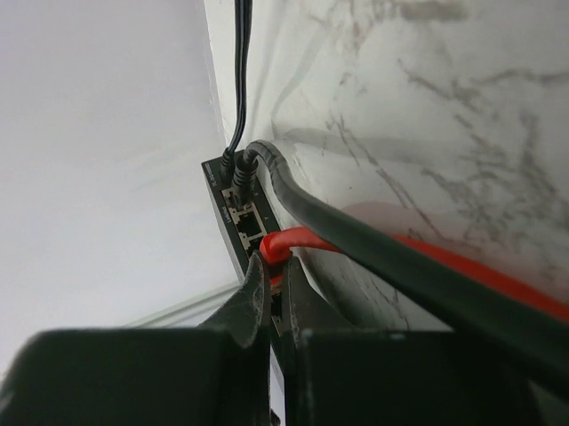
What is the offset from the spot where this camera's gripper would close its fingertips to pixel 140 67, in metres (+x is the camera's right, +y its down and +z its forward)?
(-0.079, -0.105, 0.048)

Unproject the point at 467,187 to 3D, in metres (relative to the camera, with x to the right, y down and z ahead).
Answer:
(0.025, -0.003, 0.046)

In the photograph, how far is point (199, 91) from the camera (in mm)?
234

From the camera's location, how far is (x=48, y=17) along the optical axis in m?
0.15

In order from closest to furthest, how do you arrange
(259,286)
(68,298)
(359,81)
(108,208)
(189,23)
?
(359,81)
(259,286)
(189,23)
(108,208)
(68,298)

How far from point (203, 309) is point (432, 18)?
0.70 metres

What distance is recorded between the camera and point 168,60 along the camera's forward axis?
0.661 feet

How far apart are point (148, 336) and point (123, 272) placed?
17.55 inches

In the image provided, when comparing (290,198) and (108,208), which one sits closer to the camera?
(290,198)

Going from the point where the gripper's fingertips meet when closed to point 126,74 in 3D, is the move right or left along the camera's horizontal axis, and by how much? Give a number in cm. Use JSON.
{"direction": "left", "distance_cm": 8.7}

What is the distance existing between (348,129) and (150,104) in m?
0.19

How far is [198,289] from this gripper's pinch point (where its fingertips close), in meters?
0.53

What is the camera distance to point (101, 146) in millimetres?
238

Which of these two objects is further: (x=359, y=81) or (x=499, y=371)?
(x=359, y=81)

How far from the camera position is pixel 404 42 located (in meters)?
0.05

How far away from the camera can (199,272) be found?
0.56 metres

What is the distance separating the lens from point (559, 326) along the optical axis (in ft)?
0.11

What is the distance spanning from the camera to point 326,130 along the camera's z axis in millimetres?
82

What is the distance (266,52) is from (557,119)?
3.47 inches

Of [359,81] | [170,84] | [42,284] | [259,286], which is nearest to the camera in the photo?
[359,81]

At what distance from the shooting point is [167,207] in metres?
0.34

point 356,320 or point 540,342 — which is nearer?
point 540,342

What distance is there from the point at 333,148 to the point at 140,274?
1.457ft

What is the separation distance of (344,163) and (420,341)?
0.05 meters

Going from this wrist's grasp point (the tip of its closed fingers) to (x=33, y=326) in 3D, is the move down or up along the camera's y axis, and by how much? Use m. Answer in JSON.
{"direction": "down", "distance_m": 0.130}

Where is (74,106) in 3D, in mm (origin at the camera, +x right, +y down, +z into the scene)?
(-122, -62, 201)

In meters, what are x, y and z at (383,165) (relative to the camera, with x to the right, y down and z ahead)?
(0.019, -0.009, 0.064)
